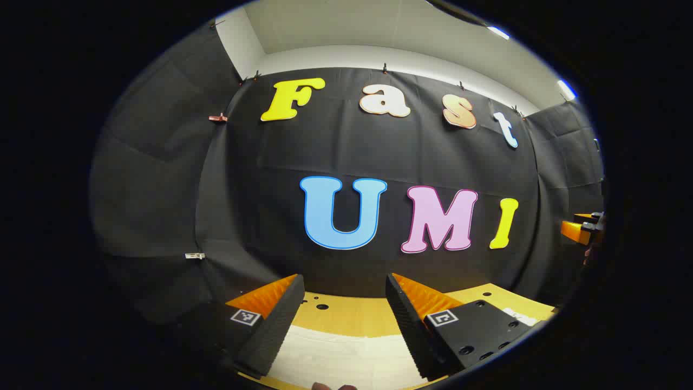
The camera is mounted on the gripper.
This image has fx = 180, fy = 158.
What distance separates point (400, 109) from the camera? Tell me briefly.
71.7 cm, roughly.
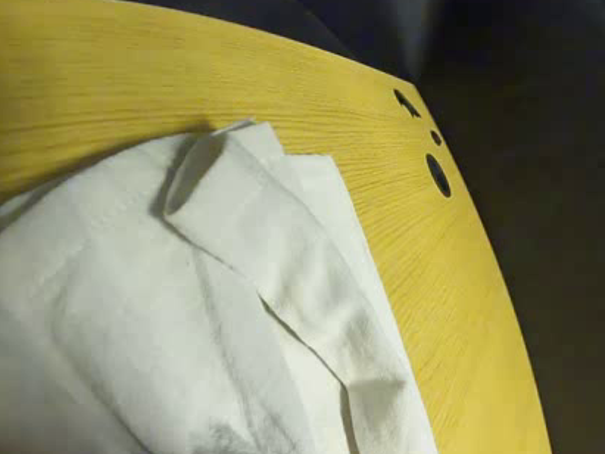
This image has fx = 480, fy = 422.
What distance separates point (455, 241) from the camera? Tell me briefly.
47.6 cm, roughly.
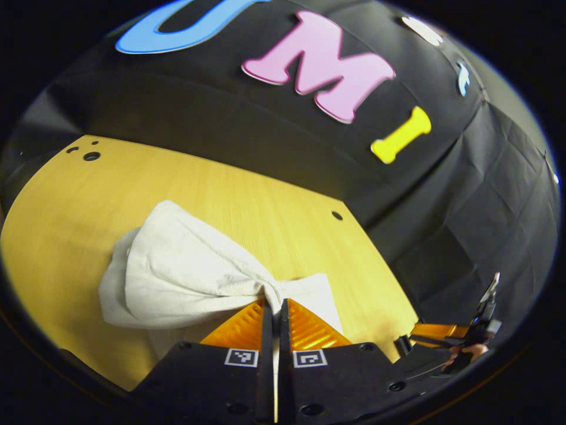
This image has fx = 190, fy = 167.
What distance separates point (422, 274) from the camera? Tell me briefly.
66.9 cm, roughly.
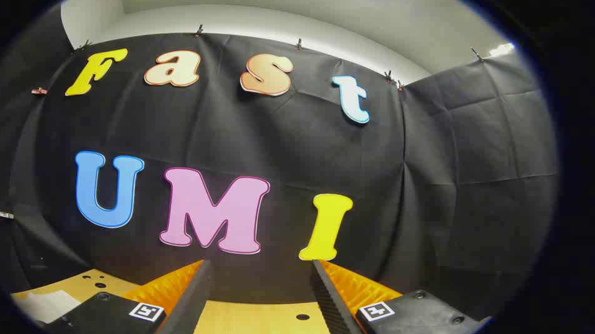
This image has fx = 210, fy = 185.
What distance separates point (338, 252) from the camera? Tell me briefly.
78.7 cm, roughly.
